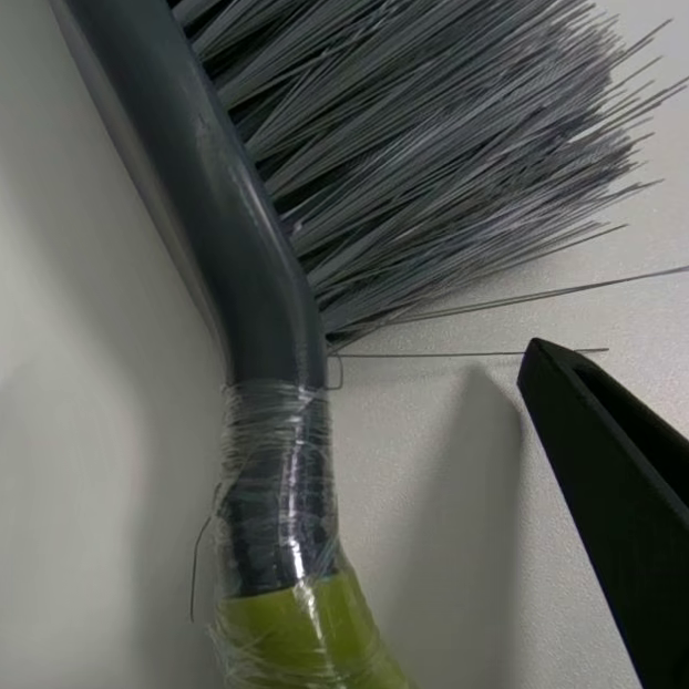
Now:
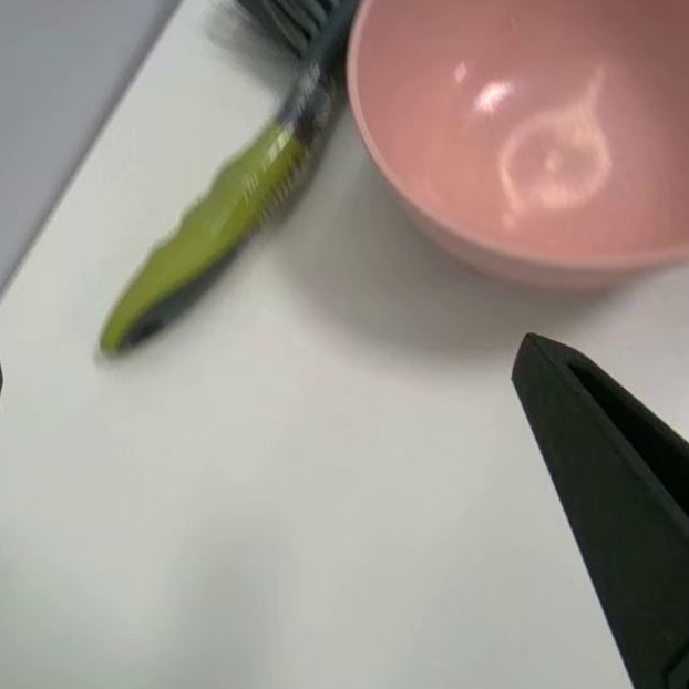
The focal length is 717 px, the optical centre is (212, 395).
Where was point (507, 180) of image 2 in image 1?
out of view
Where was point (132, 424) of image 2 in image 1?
out of view
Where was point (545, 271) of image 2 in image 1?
out of view
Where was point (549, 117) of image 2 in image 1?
out of view
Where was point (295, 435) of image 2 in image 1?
out of view
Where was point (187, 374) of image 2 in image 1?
out of view
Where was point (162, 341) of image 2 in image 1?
out of view
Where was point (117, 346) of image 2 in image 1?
out of view
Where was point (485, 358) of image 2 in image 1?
out of view
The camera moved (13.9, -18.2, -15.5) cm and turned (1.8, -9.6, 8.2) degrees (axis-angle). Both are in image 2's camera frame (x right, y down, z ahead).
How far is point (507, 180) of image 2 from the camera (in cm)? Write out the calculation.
Same point in image 1: out of view, so can't triangulate
Estimated depth ≈ 28.4 cm
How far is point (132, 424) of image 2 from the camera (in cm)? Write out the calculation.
Same point in image 1: out of view, so can't triangulate
Estimated depth ≈ 31.2 cm
